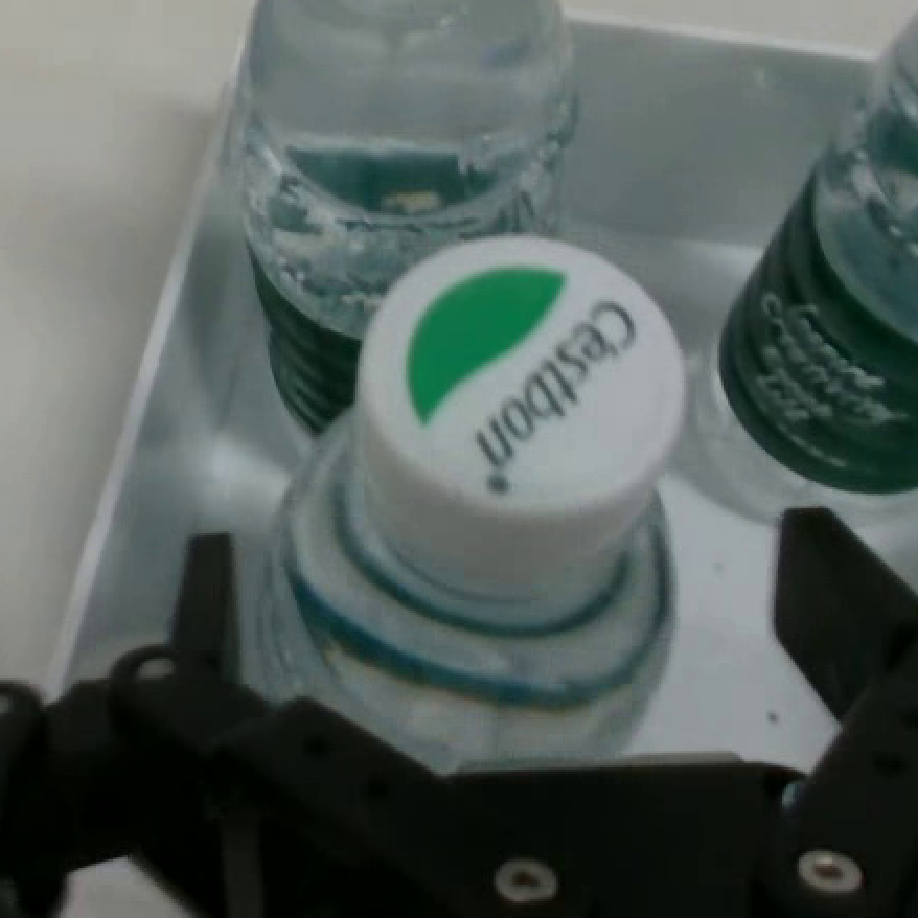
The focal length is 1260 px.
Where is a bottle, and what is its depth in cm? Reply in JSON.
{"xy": [406, 103], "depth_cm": 18.7}
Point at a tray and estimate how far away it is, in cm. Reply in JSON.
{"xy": [703, 128], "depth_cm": 29.3}
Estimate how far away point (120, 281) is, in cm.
34.2
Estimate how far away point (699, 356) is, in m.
0.32
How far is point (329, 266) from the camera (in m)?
0.21
